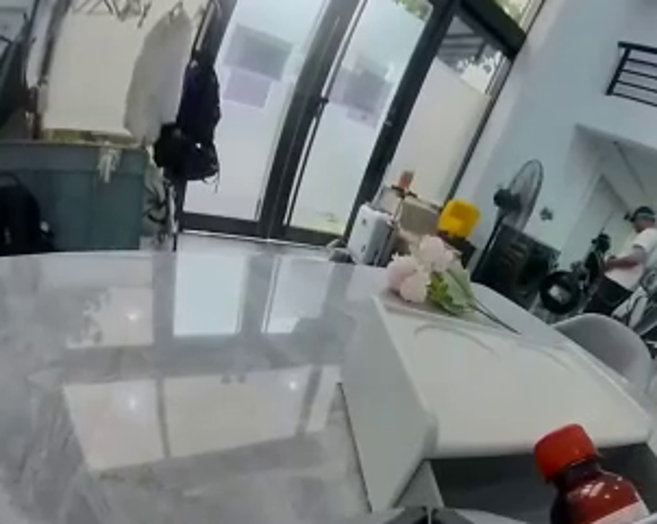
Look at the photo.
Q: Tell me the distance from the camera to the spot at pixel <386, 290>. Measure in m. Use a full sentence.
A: The depth of the spot at pixel <386, 290> is 0.50 m.
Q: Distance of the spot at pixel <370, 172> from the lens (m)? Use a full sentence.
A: The camera sees the spot at pixel <370, 172> at a depth of 2.93 m.
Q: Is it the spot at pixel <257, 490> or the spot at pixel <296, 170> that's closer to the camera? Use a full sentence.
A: Depth-wise, of the spot at pixel <257, 490> and the spot at pixel <296, 170>, the nearer is the spot at pixel <257, 490>.
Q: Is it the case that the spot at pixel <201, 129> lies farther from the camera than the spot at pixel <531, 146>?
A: no
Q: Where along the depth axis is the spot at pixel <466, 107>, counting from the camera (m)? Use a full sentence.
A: The picture puts the spot at pixel <466, 107> at a depth of 2.98 m.
